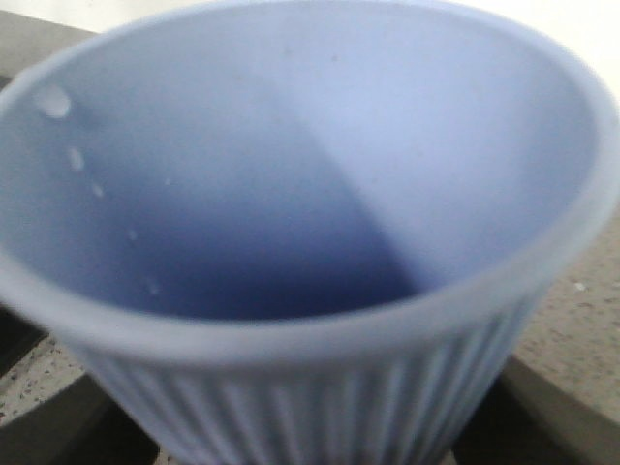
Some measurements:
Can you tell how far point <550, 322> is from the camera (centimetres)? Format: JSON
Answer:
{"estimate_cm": 21.4}
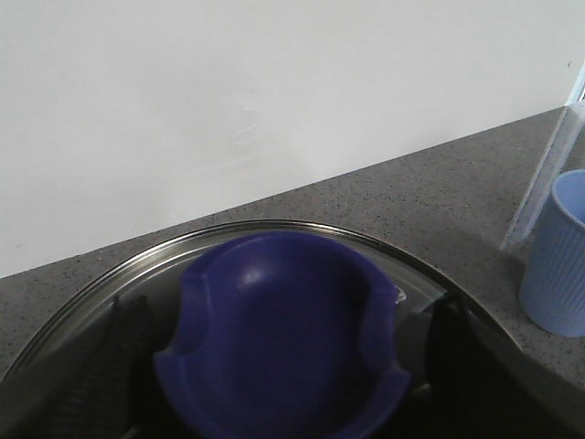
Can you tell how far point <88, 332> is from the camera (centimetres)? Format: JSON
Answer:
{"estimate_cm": 9.0}
